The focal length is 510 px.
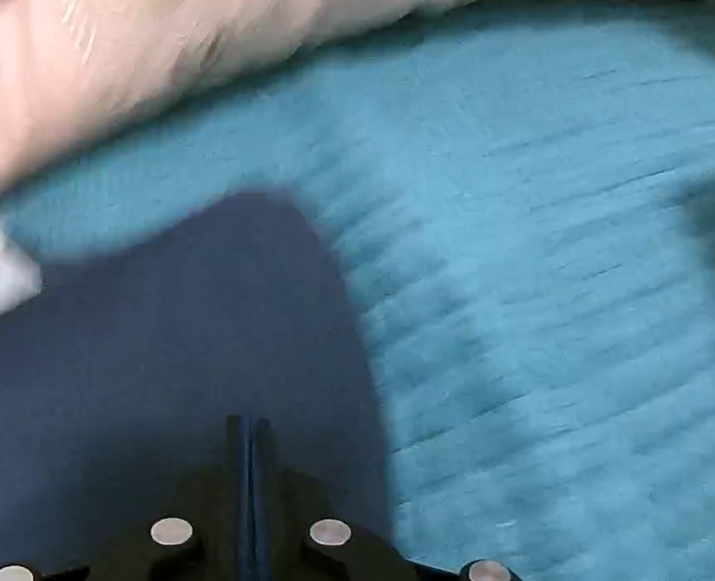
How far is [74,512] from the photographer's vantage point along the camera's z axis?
141 mm

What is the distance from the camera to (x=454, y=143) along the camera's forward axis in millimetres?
217

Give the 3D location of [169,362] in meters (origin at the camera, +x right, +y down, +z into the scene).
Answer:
(-0.065, 0.025, 0.166)

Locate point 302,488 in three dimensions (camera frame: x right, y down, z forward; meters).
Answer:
(-0.010, 0.040, 0.097)

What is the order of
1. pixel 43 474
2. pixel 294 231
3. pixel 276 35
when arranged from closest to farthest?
pixel 43 474, pixel 294 231, pixel 276 35

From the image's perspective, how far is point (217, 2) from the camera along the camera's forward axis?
0.777ft

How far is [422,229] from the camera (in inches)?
7.59

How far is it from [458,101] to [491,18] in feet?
0.31

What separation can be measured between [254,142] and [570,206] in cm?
14.7

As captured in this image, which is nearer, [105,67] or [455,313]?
[455,313]

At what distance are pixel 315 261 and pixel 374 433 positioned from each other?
67 mm

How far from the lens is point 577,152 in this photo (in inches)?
8.30

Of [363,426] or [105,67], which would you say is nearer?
[363,426]

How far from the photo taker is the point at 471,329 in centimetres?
17.0

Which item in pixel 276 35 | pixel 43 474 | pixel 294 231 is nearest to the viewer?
pixel 43 474

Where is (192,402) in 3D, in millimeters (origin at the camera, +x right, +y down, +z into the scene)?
(-54, 37, 159)

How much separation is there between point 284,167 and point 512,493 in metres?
0.16

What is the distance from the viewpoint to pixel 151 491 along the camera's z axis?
145 millimetres

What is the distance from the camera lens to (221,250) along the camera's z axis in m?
0.19

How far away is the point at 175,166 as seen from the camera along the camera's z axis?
23.1 centimetres

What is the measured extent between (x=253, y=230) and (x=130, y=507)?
0.367ft

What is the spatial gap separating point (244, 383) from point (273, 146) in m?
0.12
